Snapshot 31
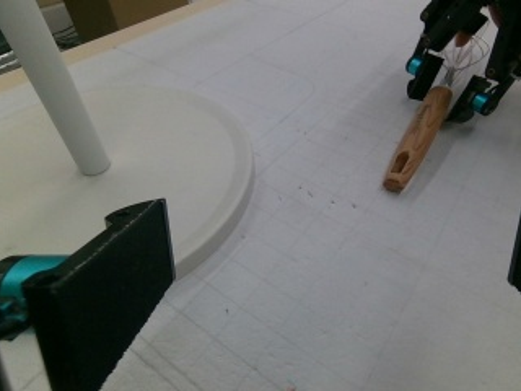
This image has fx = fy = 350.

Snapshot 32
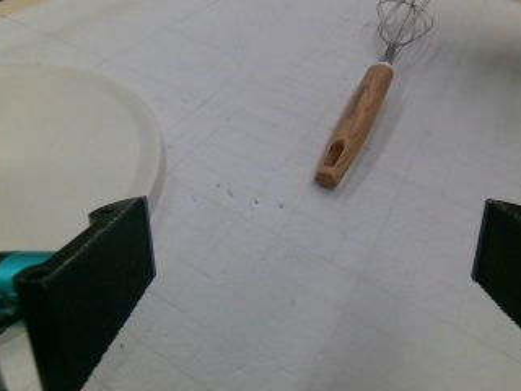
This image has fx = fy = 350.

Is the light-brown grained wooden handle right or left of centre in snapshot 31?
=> Right.
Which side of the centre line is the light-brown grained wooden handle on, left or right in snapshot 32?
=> Right.
